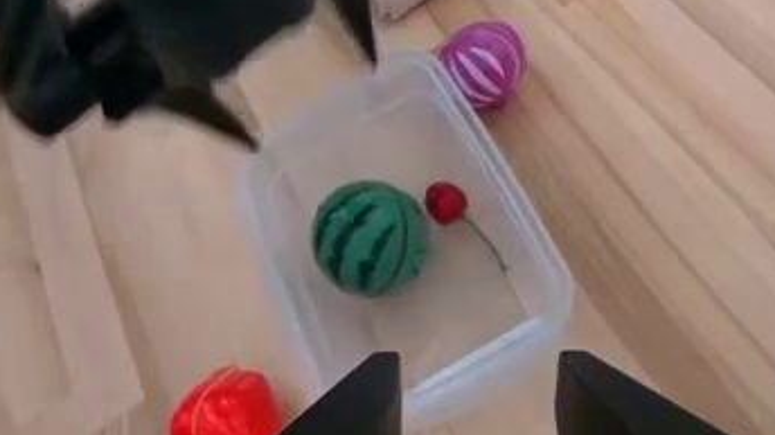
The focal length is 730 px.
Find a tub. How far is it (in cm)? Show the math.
Position in the image: (467, 316)
Opposite edges: (317, 105), (478, 405)
Span in pixels = √((478 - 317)² + (405 - 105)²) = 340 px
True span ≈ 17.4 cm
Distance = focal length · true span / span in pixels = 730 · 17.4 / 340 = 37.4 cm
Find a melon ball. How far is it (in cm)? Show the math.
Position in the image: (370, 237)
Opposite edges: (314, 238), (429, 238)
Span in pixels = 429 - 314 = 115 px
True span ≈ 6.1 cm
Distance = focal length · true span / span in pixels = 730 · 6.1 / 115 = 38.7 cm
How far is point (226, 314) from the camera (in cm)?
43.8
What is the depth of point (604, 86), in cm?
42.3
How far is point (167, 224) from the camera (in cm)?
47.9
